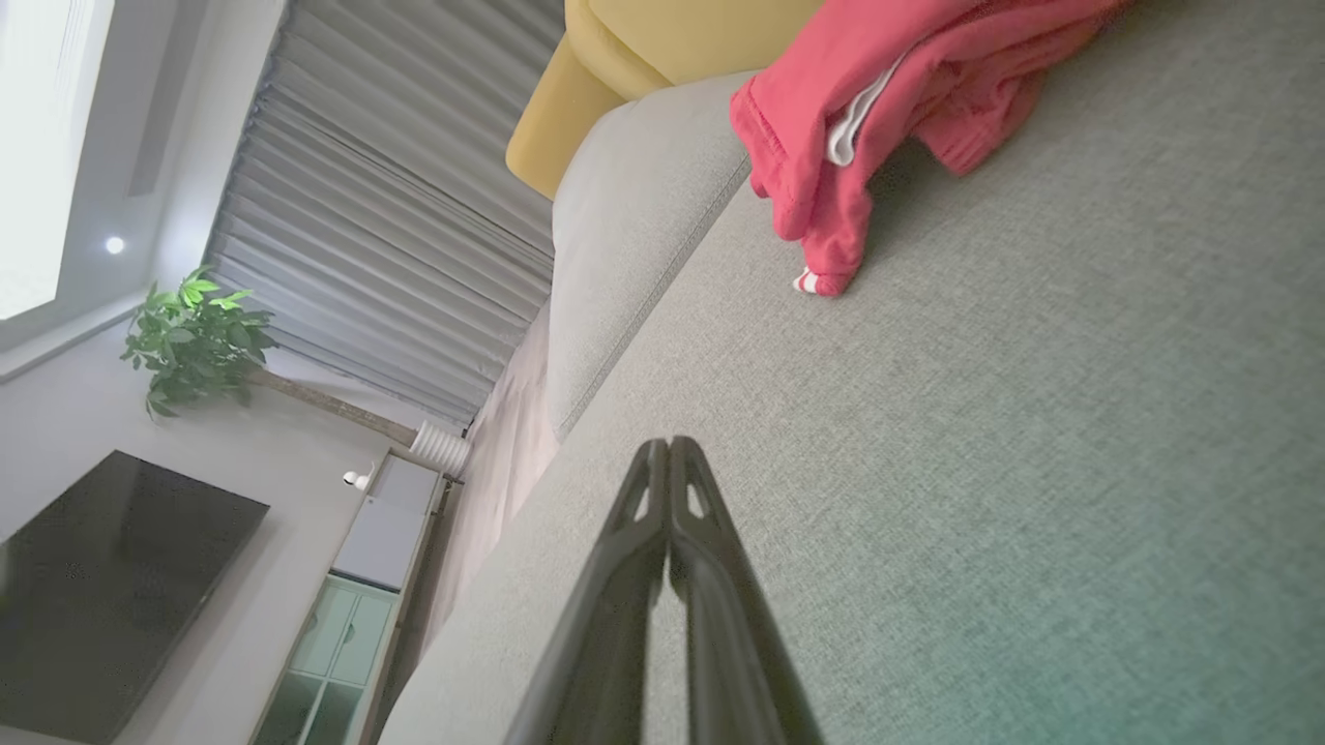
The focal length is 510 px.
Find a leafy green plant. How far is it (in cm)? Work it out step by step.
Position in the image: (192, 336)
Edge pixels: (164, 416), (221, 291)
Size in the image = √((221 - 164)² + (416 - 291)²) = 137 px
True size ≈ 78.8 cm
Distance from the camera = focal length × true size / size in the image = 510 × 78.8 / 137 = 293.3 cm
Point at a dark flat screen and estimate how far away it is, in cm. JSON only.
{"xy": [114, 590], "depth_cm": 190.4}
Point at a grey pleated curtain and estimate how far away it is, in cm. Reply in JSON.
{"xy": [383, 239], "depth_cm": 344.3}
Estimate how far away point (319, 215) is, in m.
3.305
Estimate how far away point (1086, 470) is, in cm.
11.7
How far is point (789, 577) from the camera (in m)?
0.170
